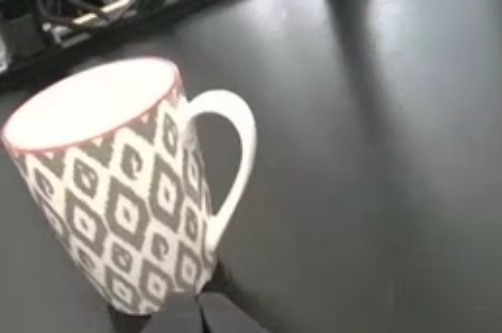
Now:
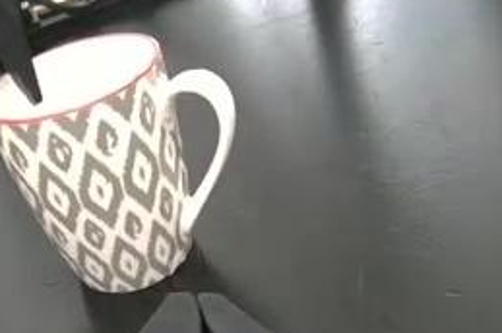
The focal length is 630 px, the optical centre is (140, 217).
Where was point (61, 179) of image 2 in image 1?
[87, 204]
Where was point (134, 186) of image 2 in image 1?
[160, 208]
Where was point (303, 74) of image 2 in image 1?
[325, 87]
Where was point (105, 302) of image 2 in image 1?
[134, 325]
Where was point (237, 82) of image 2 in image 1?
[259, 97]
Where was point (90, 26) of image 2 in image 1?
[112, 44]
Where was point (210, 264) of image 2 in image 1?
[236, 282]
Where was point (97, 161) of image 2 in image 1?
[123, 185]
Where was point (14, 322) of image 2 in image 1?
out of view
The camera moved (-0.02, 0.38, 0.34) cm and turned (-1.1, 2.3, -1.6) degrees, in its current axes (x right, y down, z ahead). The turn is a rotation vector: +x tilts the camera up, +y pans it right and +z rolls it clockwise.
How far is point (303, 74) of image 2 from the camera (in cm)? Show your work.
Match in image 1: (325, 87)
Lens distortion: small
Corrected for the turn = (325, 87) rotated by (1.1, -2.3, 1.6) degrees = (302, 81)
Shift in y = 81 - 74 = 7 px, too small to triangulate
Depth by eye ≈ 43.8 cm
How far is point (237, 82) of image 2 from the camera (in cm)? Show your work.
Match in image 1: (259, 97)
Lens distortion: small
Corrected for the turn = (259, 97) rotated by (1.1, -2.3, 1.6) degrees = (237, 88)
Shift in y = 88 - 82 = 6 px, too small to triangulate
Depth by eye ≈ 46.2 cm
